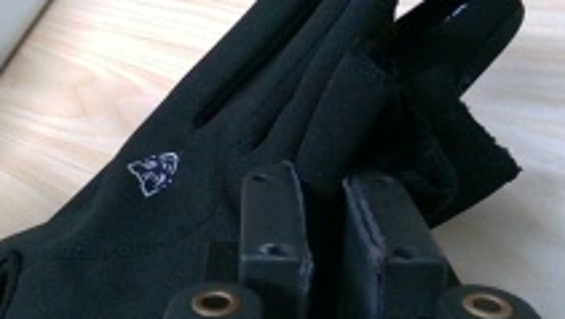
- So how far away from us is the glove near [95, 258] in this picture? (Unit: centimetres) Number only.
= 12.4
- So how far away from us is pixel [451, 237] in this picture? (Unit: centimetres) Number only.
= 19.5
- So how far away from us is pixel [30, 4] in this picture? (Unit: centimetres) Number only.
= 37.3
